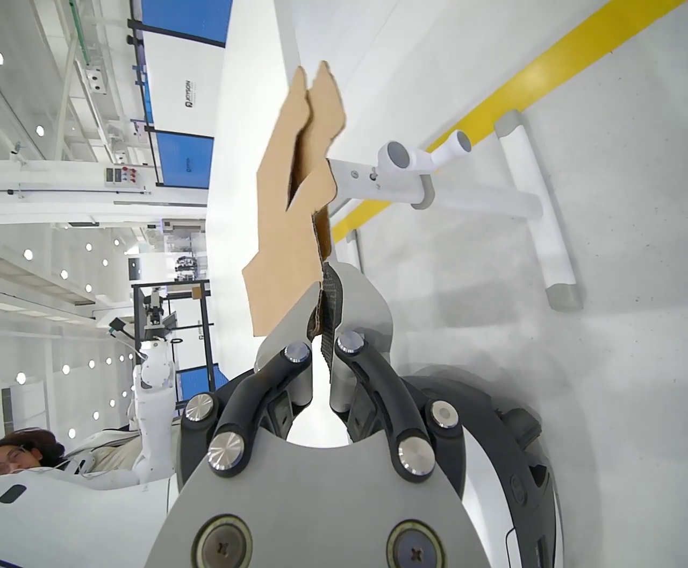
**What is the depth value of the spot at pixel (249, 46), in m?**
It's roughly 0.266 m from the lens.

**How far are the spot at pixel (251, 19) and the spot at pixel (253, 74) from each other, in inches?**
Estimated: 2.1 in.

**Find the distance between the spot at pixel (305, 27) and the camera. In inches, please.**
Roughly 63.1 in from the viewpoint.

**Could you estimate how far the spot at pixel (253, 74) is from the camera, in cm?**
About 26.5 cm.

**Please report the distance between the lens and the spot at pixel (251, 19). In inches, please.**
It's 9.9 in away.

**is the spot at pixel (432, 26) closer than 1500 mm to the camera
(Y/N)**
Y.

